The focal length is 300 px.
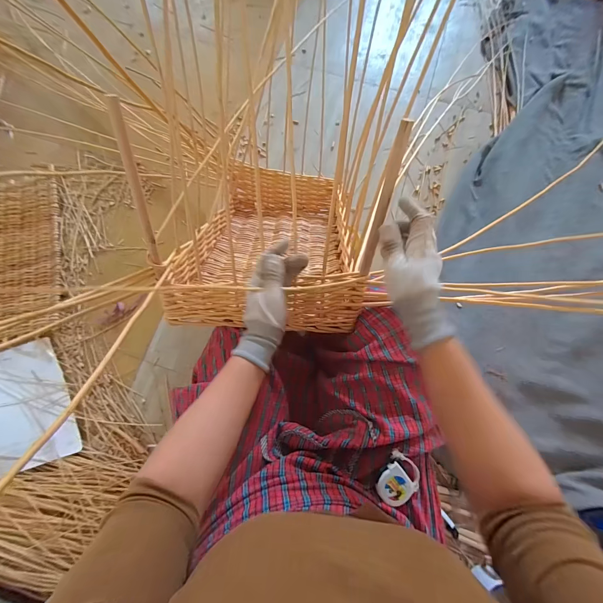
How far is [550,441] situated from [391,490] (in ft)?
1.969

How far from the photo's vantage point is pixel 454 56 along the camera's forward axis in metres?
1.113

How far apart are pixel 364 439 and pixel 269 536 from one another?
0.771 feet

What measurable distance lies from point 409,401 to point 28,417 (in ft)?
3.232

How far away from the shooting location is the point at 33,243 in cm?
93.5

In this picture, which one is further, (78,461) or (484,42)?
(484,42)

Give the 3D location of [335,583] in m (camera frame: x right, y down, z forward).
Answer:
(0.023, 0.189, 0.204)

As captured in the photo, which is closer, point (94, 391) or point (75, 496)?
point (75, 496)

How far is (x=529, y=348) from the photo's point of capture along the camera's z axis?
809mm

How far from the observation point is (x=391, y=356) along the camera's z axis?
0.472m

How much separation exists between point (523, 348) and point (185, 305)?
2.803ft

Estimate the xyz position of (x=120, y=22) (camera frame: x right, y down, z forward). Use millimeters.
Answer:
(-685, -1059, 1152)

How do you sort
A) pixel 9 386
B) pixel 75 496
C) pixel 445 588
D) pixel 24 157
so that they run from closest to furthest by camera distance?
pixel 445 588, pixel 75 496, pixel 9 386, pixel 24 157

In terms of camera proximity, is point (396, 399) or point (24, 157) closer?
point (396, 399)

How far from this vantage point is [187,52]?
3.610 feet

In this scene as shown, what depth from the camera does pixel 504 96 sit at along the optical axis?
1061mm

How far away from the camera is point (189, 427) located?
1.202 ft

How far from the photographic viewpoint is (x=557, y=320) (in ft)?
2.587

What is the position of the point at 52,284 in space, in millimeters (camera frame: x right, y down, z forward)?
(-751, -53, 916)

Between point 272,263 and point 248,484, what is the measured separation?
31.5 cm

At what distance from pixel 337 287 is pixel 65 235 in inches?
36.72

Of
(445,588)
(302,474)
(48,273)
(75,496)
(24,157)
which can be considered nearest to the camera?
(445,588)

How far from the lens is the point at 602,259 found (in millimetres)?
864
